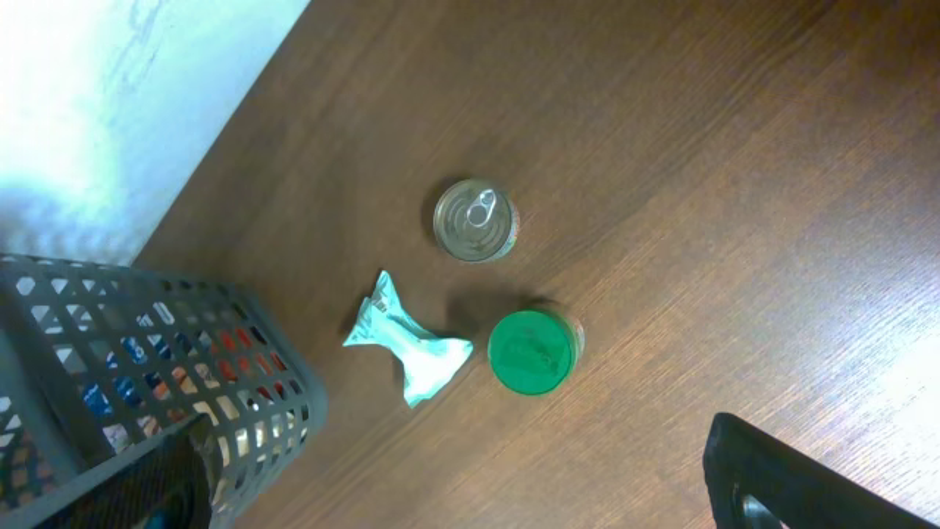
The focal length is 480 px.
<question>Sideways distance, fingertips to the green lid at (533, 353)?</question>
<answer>Estimate: 5.1 cm right.</answer>
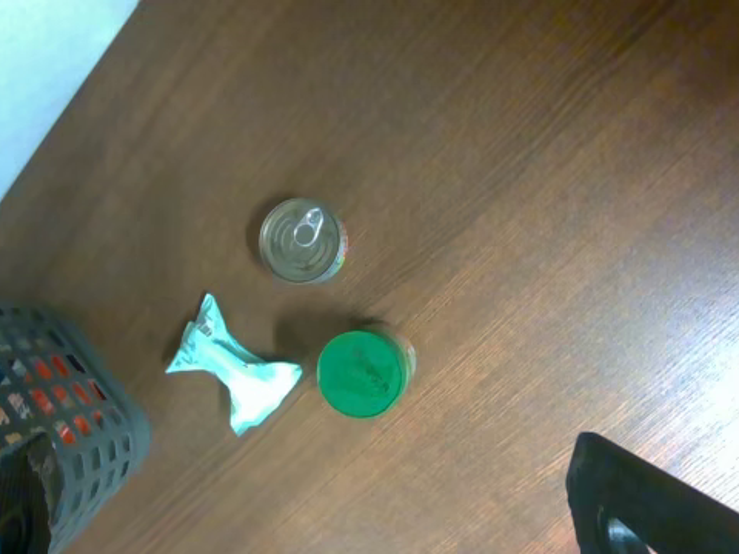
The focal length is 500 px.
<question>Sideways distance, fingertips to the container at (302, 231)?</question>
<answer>Estimate: 1.6 cm left.</answer>
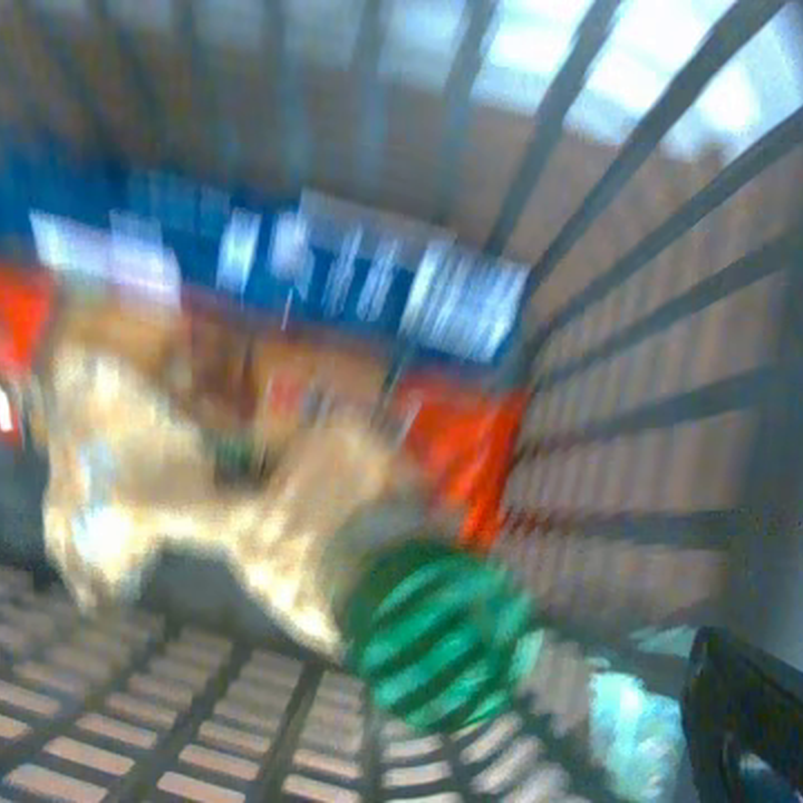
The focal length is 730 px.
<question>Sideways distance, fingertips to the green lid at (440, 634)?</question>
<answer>Estimate: 4.1 cm right.</answer>
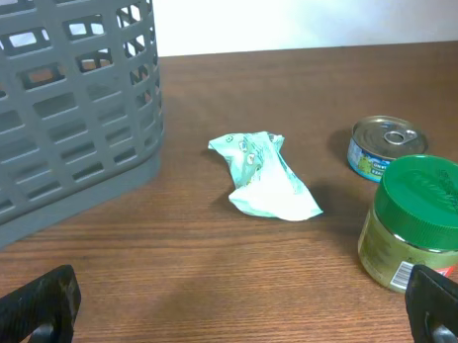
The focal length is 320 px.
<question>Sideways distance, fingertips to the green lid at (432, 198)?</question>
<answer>Estimate: 11.9 cm right.</answer>
